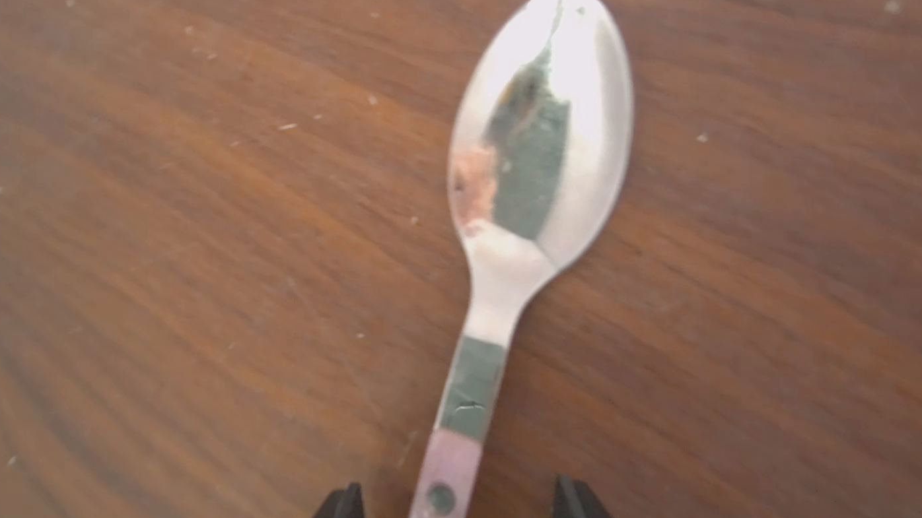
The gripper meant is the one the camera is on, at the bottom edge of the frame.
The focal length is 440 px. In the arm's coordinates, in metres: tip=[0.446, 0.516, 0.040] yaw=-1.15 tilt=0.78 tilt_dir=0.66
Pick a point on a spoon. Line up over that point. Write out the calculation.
Spoon: pixel (477, 341)
Spot straight below the gripper: (441, 511)
Error right in the picture ≈ 0.008 m
Error up in the picture ≈ 0.033 m
Picture right, in the arm's axes = (cos(yaw), sin(yaw)) = (cos(-1.15), sin(-1.15)) = (0.408, -0.913)
Picture up, in the arm's axes = (-sin(yaw), cos(yaw)) = (0.913, 0.408)
Move = error right * picture right + error up * picture up = 0.008 * (0.408, -0.913) + 0.033 * (0.913, 0.408) = (0.033, 0.006) m
New position = tip + move = (0.446, 0.516) + (0.033, 0.006) = (0.479, 0.522) m
Distance to move = sqrt(0.033^2 + 0.006^2) = 0.034 m
Lined up before moving (within 0.02 m)? 0.034 >= 0.02, so no
